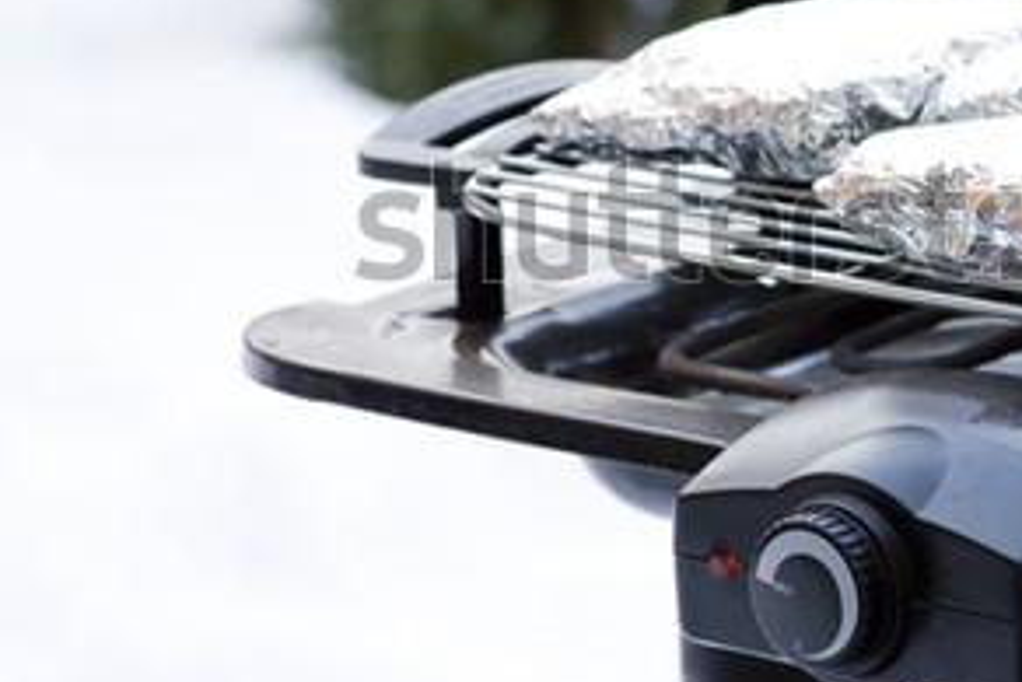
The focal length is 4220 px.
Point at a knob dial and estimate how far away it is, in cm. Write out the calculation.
Pixel: (827, 585)
Edges: (820, 501), (834, 669)
Apparent span = sqrt((834 - 820)^2 + (669 - 501)^2) = 169 px
True span ≈ 4.1 cm
Depth = focal length * true span / apparent span = 4220 * 4.1 / 169 = 102.4 cm
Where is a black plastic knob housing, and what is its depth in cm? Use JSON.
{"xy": [936, 540], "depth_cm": 101.0}
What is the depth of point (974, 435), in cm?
102.9
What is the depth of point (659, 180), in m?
1.206
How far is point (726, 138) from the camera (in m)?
1.178
